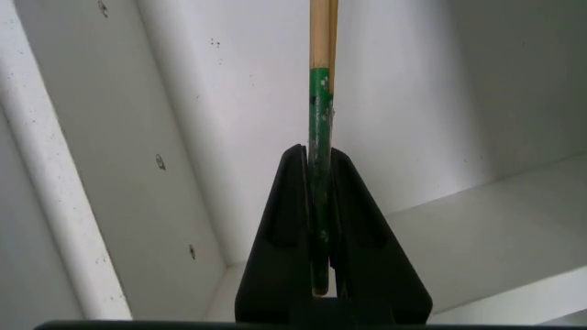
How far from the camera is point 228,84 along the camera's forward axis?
0.806 feet

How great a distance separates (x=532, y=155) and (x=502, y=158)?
0.03 m

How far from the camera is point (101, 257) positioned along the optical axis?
122 mm

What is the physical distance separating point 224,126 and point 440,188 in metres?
0.19

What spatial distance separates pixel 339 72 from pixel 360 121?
0.144 ft

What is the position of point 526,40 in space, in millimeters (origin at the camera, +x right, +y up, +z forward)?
(198, 103, 254)

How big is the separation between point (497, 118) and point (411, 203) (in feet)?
0.34

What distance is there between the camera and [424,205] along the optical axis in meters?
0.25

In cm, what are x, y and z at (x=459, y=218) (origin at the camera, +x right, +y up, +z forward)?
(11.7, -3.9, 21.0)

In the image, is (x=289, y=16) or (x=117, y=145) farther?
(x=289, y=16)

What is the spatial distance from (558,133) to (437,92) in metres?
0.11

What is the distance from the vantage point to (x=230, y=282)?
231mm

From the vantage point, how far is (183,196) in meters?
0.21

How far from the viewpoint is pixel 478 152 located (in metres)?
0.26

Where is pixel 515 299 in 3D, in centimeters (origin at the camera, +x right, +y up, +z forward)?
(9.6, -5.9, 12.8)

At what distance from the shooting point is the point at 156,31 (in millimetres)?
239

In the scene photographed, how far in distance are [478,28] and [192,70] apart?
24.2cm

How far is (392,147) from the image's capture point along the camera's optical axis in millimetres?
254

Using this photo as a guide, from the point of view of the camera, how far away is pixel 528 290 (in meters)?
0.13

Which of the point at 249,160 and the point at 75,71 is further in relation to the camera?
the point at 249,160

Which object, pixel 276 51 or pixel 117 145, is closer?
pixel 117 145
